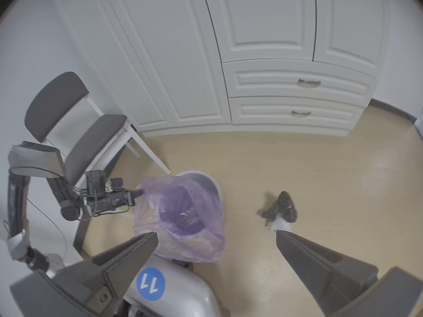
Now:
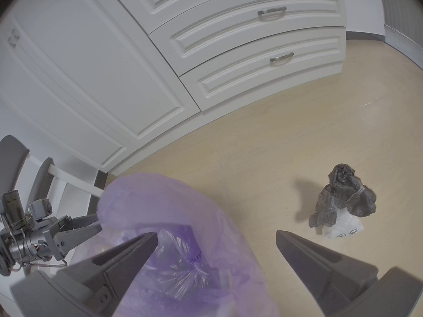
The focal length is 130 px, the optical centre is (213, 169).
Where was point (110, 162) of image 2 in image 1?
[148, 126]
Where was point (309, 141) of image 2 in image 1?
[288, 174]
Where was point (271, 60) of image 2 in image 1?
[293, 112]
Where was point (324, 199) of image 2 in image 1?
[273, 205]
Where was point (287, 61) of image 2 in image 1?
[304, 116]
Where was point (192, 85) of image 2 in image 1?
[234, 106]
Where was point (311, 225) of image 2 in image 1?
[262, 216]
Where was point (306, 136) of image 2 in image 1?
[288, 170]
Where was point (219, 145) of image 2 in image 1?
[234, 151]
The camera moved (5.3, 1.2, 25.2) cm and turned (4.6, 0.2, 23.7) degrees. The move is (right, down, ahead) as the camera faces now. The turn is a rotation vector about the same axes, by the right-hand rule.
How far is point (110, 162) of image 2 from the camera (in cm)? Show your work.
In image 1: (148, 126)
Lens distortion: too large to triangulate
Estimated depth ≈ 68.4 cm
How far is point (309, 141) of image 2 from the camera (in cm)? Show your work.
In image 1: (288, 174)
Lens distortion: too large to triangulate
Estimated depth ≈ 36.3 cm
